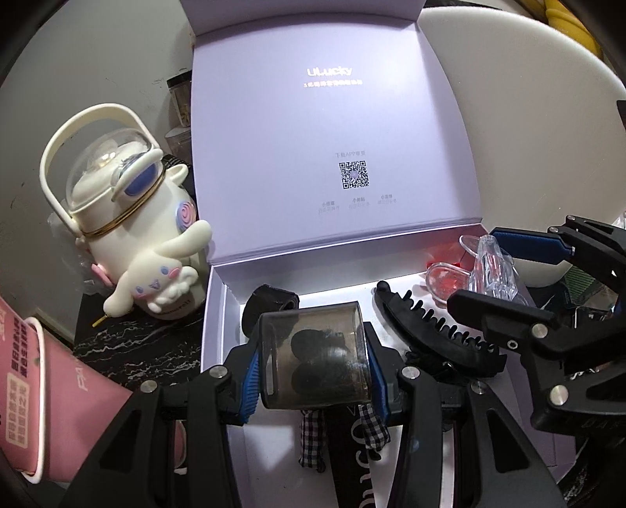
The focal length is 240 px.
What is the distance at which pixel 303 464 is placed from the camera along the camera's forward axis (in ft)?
0.358

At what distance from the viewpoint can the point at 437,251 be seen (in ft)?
0.608

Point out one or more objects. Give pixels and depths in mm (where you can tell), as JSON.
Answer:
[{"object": "black ring", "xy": [269, 305]}, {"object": "box lid", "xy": [333, 137], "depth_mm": 150}, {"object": "white character kettle", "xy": [129, 219], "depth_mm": 115}, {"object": "open lilac box", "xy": [219, 313], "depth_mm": 155}, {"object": "smoky transparent case", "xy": [315, 362]}]

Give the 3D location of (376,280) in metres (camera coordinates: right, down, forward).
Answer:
(0.056, 0.014, 0.202)

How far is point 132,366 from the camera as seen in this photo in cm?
17.0

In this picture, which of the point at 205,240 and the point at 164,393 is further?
the point at 205,240

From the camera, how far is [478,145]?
150mm

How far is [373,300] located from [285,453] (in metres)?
0.138

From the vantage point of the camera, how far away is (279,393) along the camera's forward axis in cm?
8.5

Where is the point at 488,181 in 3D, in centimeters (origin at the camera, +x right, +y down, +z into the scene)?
(15.2, -7.1, 15.6)

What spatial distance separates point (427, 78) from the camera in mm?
143

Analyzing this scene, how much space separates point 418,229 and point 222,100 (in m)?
0.178

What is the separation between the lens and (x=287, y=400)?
84 mm

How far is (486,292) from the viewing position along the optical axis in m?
0.096

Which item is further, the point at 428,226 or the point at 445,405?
the point at 428,226

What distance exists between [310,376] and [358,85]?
193mm

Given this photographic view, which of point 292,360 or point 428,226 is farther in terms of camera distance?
point 428,226

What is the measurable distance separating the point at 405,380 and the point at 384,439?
0.261ft
